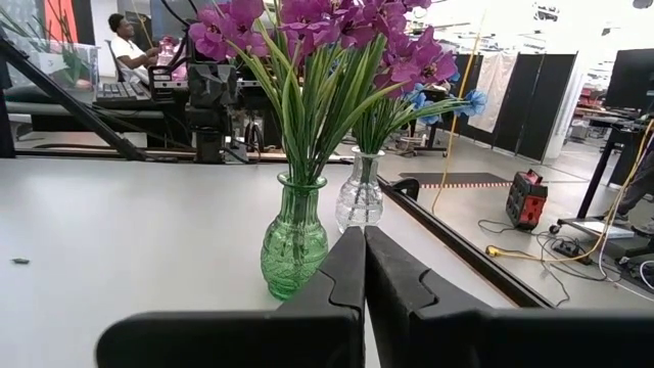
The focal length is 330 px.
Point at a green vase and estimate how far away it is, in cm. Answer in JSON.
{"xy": [293, 250], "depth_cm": 33.6}
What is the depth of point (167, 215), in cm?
49.3
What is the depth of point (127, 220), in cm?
46.6
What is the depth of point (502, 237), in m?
2.841
